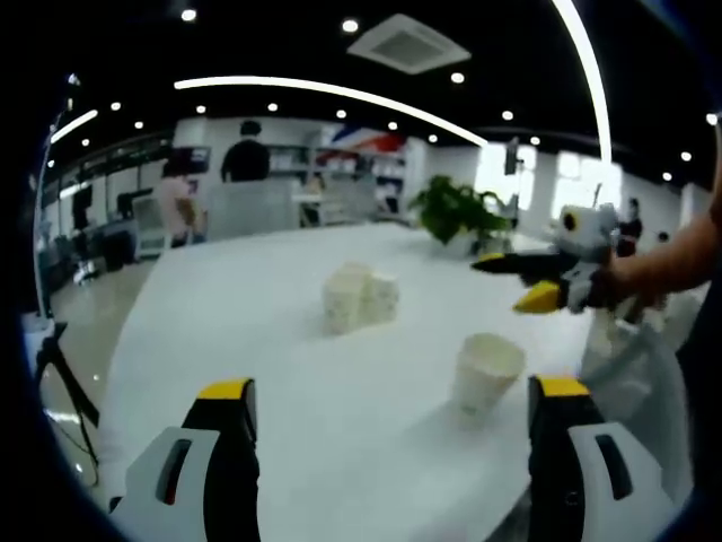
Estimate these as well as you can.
estimated depth of the single paper cup @ (486, 374)	0.20 m
depth at the green plant @ (457, 210)	0.77 m
straight-line distance the white tabletop @ (282, 339) to the single paper cup @ (486, 374)	0.31 m
the point at (503, 335) depth value	0.43 m
the white tabletop @ (282, 339) distance to camera	0.36 m
viewer distance to the point at (537, 224)	4.58 m
